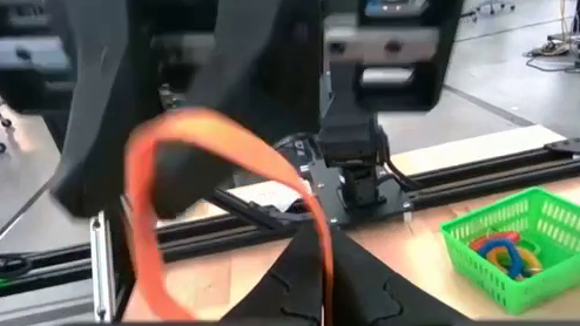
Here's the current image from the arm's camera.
depth from camera for the point at (469,277)
Measure in centimetres.
42.7 centimetres
the depth at the point at (241,278), in centimetres?
49.9 centimetres
Looking at this photo, what's the depth of the point at (524,88), in centimetres?
310.5 centimetres
